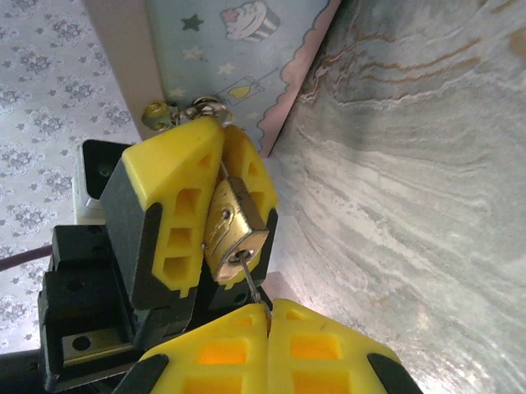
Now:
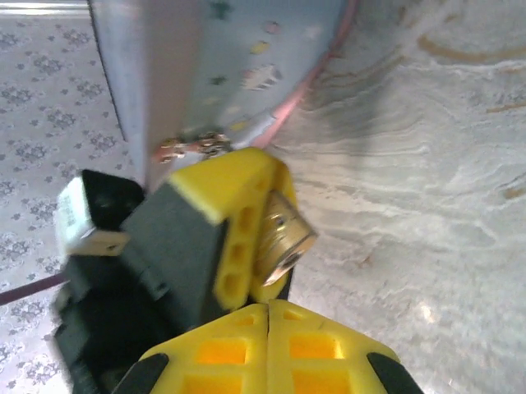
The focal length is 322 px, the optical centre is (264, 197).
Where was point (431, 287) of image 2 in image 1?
[453, 372]
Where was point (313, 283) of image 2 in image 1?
[323, 294]
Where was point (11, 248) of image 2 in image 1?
[58, 182]
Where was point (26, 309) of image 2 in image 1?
hidden
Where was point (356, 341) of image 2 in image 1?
on the gripper
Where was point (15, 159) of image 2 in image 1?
[62, 96]
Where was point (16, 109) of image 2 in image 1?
[64, 44]
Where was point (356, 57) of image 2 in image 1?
[407, 43]
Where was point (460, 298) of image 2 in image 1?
out of view
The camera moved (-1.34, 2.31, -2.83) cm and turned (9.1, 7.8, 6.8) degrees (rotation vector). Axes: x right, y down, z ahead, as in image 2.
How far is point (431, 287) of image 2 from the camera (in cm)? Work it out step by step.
Match in image 1: (453, 372)
Lens distortion: small
With the camera's turn undone = (453, 372) rotated by (-9.1, -7.8, -6.8) degrees = (435, 405)
Shift in y = 405 - 287 = 118 px
Pixels from centre = 405 - 197 = 208 px
Depth = (focal length * move down - pixels from centre * move ahead) / shift = (322 * 2.31 - 208 * (-2.83)) / 118 = (743.82 - (-588.64)) / 118 = 1332.46 / 118 = 11.3 cm
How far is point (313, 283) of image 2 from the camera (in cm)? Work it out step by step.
Match in image 1: (323, 294)
Lens distortion: small
With the camera's turn undone = (323, 294) rotated by (-9.1, -7.8, -6.8) degrees = (295, 345)
Shift in y = 345 - 283 = 62 px
Pixels from centre = 345 - 197 = 148 px
Depth = (focal length * move down - pixels from centre * move ahead) / shift = (322 * 2.31 - 148 * (-2.83)) / 62 = (743.82 - (-418.84)) / 62 = 1162.66 / 62 = 18.8 cm
